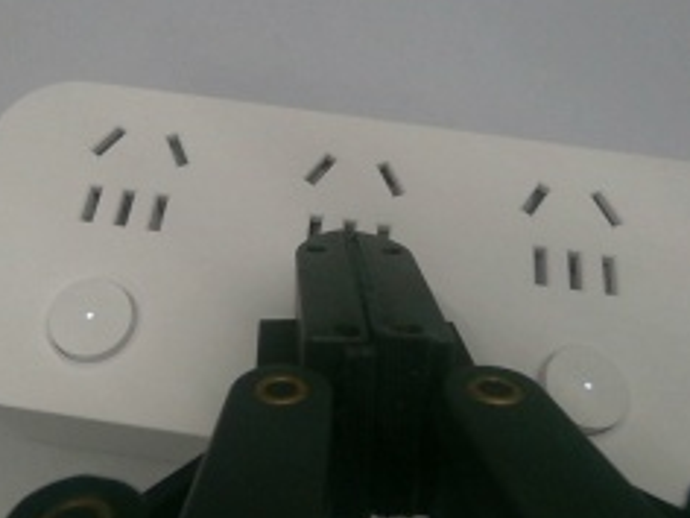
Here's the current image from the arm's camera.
If a divider were set up midway between the round button at (89, 323) and the power strip, which compartment would the power strip end up in, from the camera's view: left or right?
a. left
b. right
Answer: b.
Seen from the reverse side of a transparent slide of this photo, which side of the round button at (89, 323) is the power strip on: left or right?
a. left
b. right
Answer: a.
